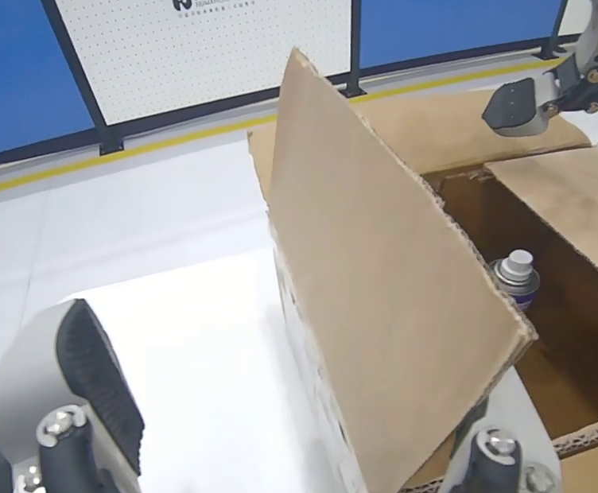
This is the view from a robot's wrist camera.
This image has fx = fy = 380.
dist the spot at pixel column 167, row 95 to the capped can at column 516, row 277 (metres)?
2.21 meters
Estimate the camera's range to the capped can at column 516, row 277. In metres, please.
0.31 meters
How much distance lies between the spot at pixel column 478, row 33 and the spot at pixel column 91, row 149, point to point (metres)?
2.44 meters
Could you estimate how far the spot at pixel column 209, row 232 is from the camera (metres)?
1.55 meters
